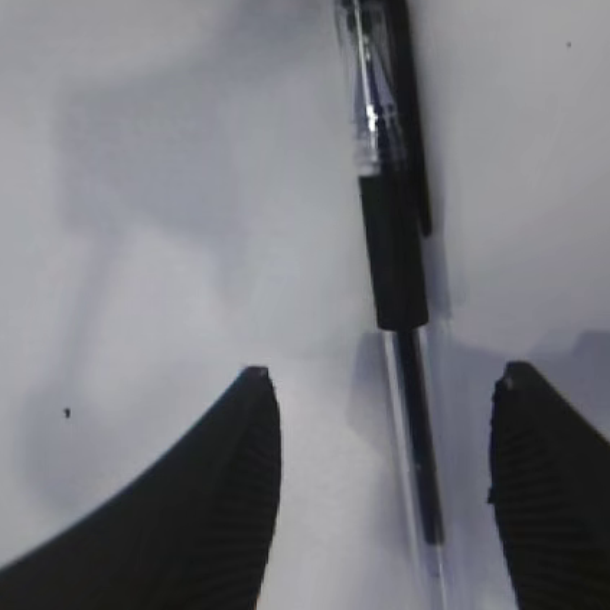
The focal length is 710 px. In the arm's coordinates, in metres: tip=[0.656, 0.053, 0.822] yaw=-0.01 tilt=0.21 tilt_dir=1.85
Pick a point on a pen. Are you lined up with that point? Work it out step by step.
Pen: at (394, 242)
Where the gripper would land: (386, 343)
Error right in the picture ≈ 0.002 m
Error up in the picture ≈ 0.021 m
Picture right, in the arm's axes = (cos(yaw), sin(yaw)) = (cos(-0.01), sin(-0.01)) = (1.000, -0.010)
Picture up, in the arm's axes = (-sin(yaw), cos(yaw)) = (0.010, 1.000)
Move = error right · picture right + error up · picture up = 0.002 · (1.000, -0.010) + 0.021 · (0.010, 1.000) = (0.002, 0.021) m
Goal = tip + move = (0.656, 0.053) + (0.002, 0.021) = (0.658, 0.074) m
Distance to move = √(0.002² + 0.021²) = 0.021 m
Lined up (within 0.02 m)? 0.021 ≥ 0.02, so no
